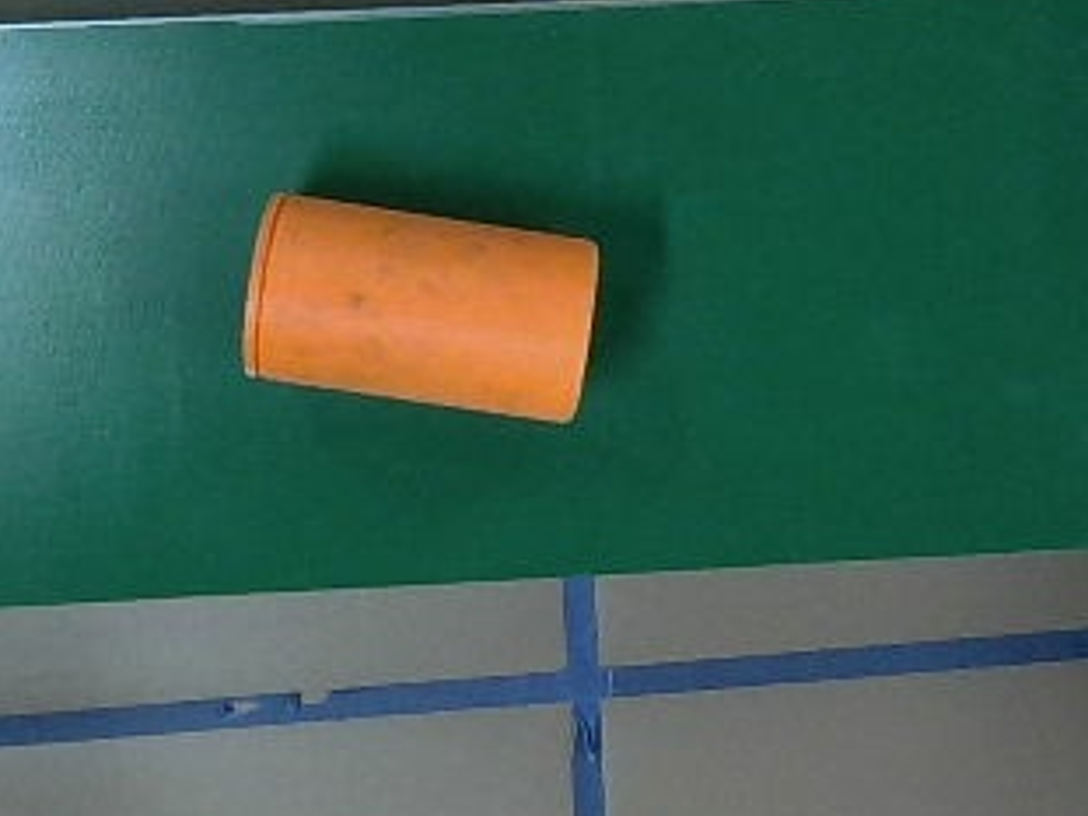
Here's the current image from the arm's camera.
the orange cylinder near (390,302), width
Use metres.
~0.043 metres.

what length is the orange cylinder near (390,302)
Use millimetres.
~81 millimetres.

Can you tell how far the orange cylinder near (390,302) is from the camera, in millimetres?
~386 millimetres.

